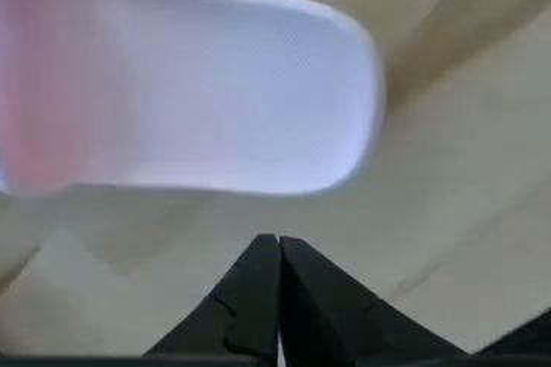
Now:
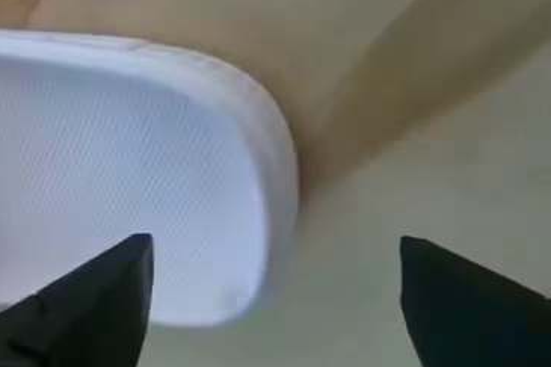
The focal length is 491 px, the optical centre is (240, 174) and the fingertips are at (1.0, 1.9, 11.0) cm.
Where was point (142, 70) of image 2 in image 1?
[297, 5]
